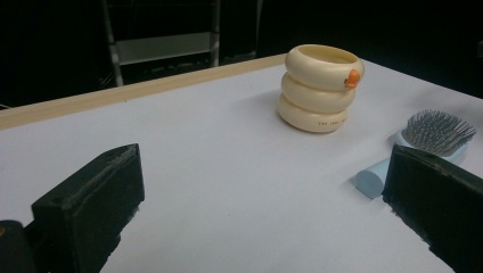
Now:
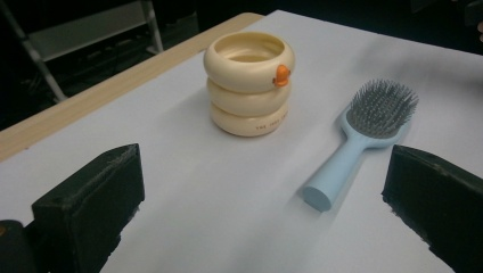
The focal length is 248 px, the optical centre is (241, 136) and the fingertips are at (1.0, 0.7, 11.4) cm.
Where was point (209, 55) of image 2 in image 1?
[292, 53]
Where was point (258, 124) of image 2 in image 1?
[320, 120]
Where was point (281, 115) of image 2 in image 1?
[341, 119]
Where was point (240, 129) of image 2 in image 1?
[304, 122]
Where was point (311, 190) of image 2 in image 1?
[367, 174]
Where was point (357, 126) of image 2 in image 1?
[411, 141]
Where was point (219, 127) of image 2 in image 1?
[283, 120]
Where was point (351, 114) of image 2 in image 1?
[406, 131]
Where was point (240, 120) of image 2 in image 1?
[306, 114]
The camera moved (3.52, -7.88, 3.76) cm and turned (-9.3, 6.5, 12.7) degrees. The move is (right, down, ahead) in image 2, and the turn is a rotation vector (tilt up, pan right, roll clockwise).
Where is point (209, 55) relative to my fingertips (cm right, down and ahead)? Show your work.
Match in image 1: (292, 53)
Lens distortion: small
Without the rotation = (292, 53) rotated by (9.3, -6.5, -12.7) degrees = (241, 0)
Disparity in y = 0 - 55 = -55 px
Pixels from centre = 0 - 136 = -136 px
Depth = (focal length × move down - pixels from centre × move ahead) / disparity = (248 × (-7.88) - (-136) × 3.76) / (-55) = (-1954.24 - (-511.36)) / (-55) = -1442.88 / (-55) = 26.2 cm
Right of the camera = (x - centre x) × depth / focal length = (209 - 241) × 26.2 / 248 = -3.4 cm
Down from the camera = (y - centre y) × depth / focal length = (55 - 136) × 26.2 / 248 = -8.6 cm
Offset = (right, down, depth) - fingertips = (-3.4, -8.6, 26.2) - (1.0, 0.7, 11.4) = (-4.4, -9.3, 14.8) cm
Would closing now pinch that exact spot? no
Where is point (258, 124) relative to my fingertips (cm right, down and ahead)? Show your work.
Match in image 1: (320, 120)
Lens distortion: small
Without the rotation = (320, 120) rotated by (9.3, -6.5, -12.7) degrees = (282, 66)
Disparity in y = 66 - 124 = -58 px
Pixels from centre = 66 - 136 = -70 px
Depth = (focal length × move down - pixels from centre × move ahead) / disparity = (248 × (-7.88) - (-70) × 3.76) / (-58) = (-1954.24 - (-263.2)) / (-58) = -1691.04 / (-58) = 29.2 cm
Right of the camera = (x - centre x) × depth / focal length = (258 - 241) × 29.2 / 248 = 2.0 cm
Down from the camera = (y - centre y) × depth / focal length = (124 - 136) × 29.2 / 248 = -1.4 cm
Offset = (right, down, depth) - fingertips = (2.0, -1.4, 29.2) - (1.0, 0.7, 11.4) = (1.0, -2.1, 17.8) cm
Would closing now pinch that exact spot? no
